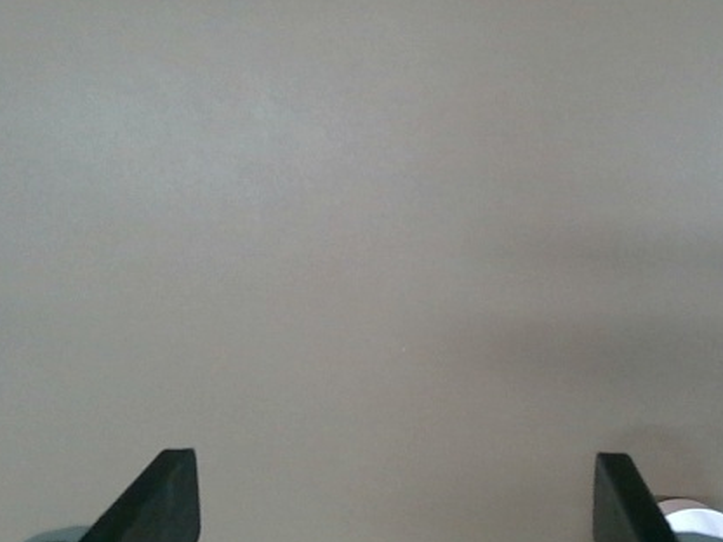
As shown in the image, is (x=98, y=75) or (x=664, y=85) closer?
(x=664, y=85)

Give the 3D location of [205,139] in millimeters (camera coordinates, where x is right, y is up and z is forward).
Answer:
(-139, 119, 622)

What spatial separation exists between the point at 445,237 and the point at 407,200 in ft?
0.157

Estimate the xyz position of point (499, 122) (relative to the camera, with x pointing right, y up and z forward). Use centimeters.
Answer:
(12.4, 13.3, 59.0)

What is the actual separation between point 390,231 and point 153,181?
0.219m

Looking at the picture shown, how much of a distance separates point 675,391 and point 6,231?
0.635 m

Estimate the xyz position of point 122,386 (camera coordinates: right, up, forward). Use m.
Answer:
(-0.220, -0.107, 0.660)

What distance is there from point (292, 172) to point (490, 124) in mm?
184

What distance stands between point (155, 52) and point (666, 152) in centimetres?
46.8

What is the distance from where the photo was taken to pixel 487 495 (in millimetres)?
636

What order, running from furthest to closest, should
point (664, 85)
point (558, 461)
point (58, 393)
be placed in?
1. point (58, 393)
2. point (558, 461)
3. point (664, 85)

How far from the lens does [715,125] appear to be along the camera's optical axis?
56.9 centimetres

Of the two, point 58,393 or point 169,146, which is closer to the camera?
point 169,146

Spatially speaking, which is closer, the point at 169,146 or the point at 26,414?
the point at 169,146

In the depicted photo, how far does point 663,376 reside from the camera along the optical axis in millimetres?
603

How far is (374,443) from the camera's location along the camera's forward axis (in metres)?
0.641

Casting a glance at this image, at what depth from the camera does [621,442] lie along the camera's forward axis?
0.615 m

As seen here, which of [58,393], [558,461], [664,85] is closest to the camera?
[664,85]

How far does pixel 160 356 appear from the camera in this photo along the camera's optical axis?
2.141ft

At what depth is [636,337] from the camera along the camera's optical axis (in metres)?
0.601

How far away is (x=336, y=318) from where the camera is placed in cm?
63.0

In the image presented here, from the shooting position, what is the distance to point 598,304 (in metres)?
0.601

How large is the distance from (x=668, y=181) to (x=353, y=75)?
0.300 metres
